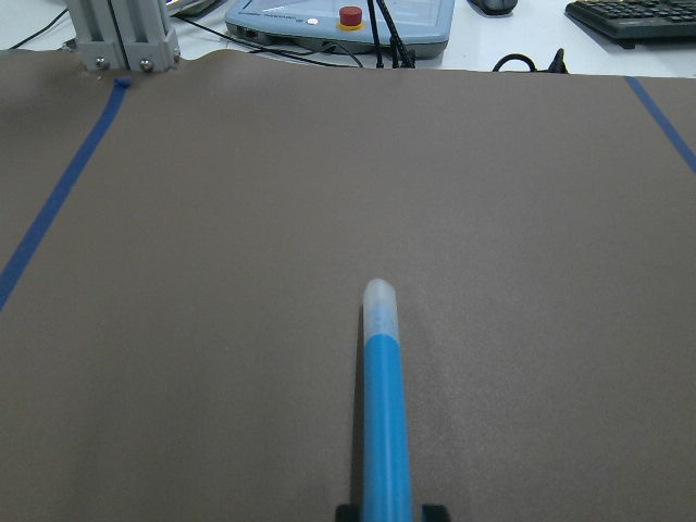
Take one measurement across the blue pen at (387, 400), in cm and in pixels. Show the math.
True span ≈ 1.4 cm
Opposite edges: (364, 400), (404, 400)
Span in pixels = 404 - 364 = 40 px
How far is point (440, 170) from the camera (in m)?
0.323
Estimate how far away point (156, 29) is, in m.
0.364
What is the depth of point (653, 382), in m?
0.221
